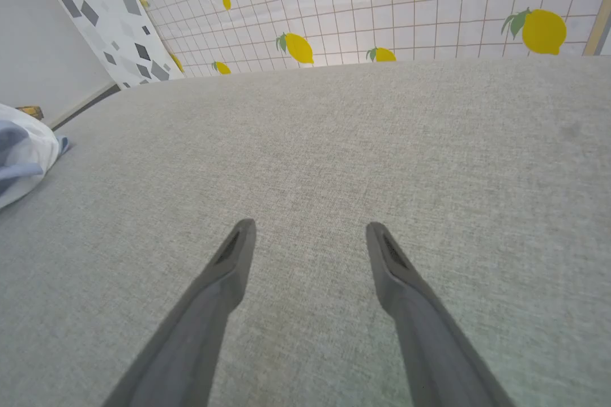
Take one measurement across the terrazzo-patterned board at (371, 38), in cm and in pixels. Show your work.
Real span ≈ 125.9 cm
Edges: (161, 38), (588, 38)
Apparent span = 588 − 161 = 427 px
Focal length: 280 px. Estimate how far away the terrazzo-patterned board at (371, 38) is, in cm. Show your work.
Depth = focal length × real span / apparent span = 280 × 125.9 / 427 = 82.6 cm
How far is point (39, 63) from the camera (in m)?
1.488
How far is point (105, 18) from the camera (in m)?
1.110
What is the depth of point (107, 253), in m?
0.182
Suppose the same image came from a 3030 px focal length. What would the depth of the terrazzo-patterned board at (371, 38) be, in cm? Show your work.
Depth = focal length × real span / apparent span = 3030 × 125.9 / 427 = 893.4 cm
